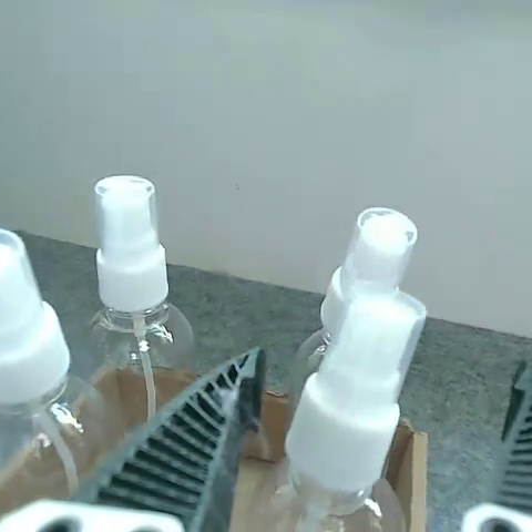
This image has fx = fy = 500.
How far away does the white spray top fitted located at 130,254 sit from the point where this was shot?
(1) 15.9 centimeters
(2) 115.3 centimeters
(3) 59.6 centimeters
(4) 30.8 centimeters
1
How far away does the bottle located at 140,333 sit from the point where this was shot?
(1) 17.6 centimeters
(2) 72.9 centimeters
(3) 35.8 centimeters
1
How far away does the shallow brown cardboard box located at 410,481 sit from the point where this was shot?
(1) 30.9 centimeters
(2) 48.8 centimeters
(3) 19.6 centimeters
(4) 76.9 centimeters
3
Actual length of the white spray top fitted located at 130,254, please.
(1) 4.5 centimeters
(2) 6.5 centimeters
1
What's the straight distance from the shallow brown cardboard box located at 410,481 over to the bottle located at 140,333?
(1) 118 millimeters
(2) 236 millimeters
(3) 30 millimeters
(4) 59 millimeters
1
